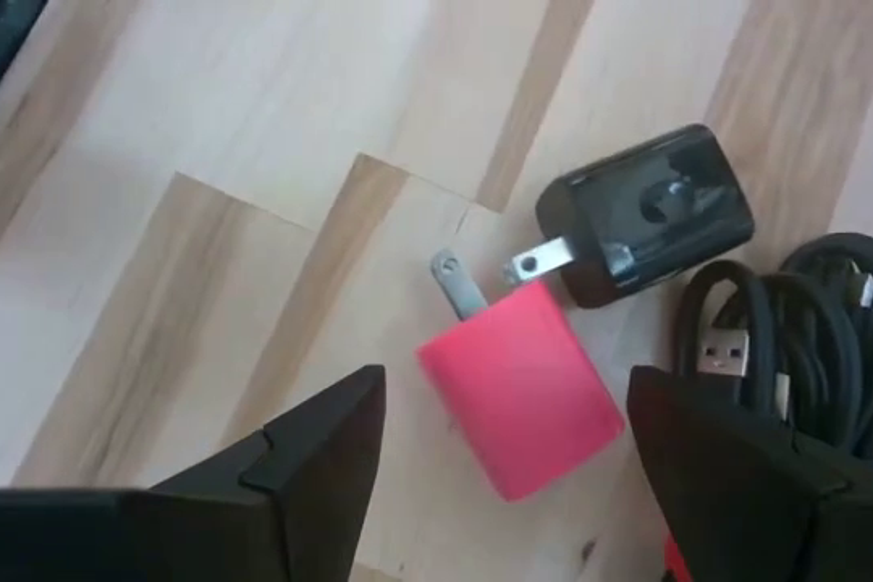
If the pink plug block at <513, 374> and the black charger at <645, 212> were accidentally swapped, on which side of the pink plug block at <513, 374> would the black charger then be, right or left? left
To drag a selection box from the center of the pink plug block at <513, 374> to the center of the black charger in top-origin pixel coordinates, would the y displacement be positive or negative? negative
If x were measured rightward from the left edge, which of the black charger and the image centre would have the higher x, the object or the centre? the object
